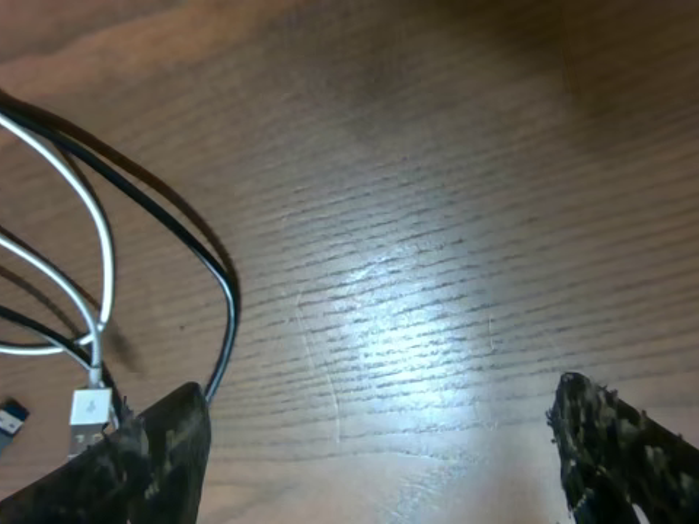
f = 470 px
Of the two, pixel 648,462 and pixel 654,406, which is closest to the camera?
Options: pixel 654,406 | pixel 648,462
pixel 648,462
Which has the lower depth value, pixel 431,440 or pixel 289,44?
Options: pixel 431,440 | pixel 289,44
pixel 289,44
How far into the scene is pixel 222,69, counting from the camera?
Options: 10.5 cm | 23.4 cm | 7.0 cm | 15.6 cm
15.6 cm
I want to know how far pixel 648,462 is from pixel 289,44.
Options: 14.3 cm | 8.9 cm | 23.0 cm
14.3 cm
What distance is pixel 488,284 from the camera at?
Options: 8.5 cm | 16.7 cm | 64.2 cm | 32.8 cm
16.7 cm
Camera distance of pixel 616,162?
Options: 14.3 cm | 20.6 cm | 9.9 cm
14.3 cm
